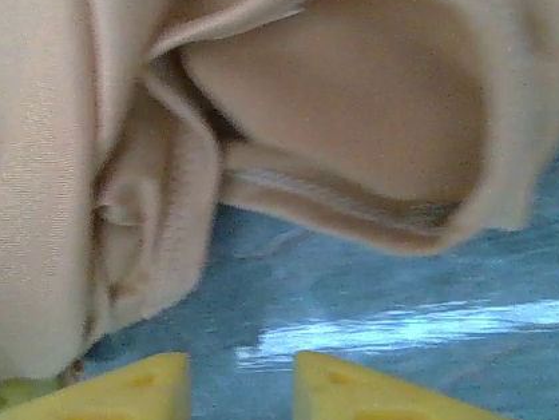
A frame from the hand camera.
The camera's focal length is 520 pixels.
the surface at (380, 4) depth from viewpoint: 101 millimetres
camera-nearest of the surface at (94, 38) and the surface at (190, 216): The surface at (94, 38)
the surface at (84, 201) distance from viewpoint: 113 millimetres
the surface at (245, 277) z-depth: 152 millimetres
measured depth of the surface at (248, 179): 130 millimetres
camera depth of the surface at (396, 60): 106 millimetres
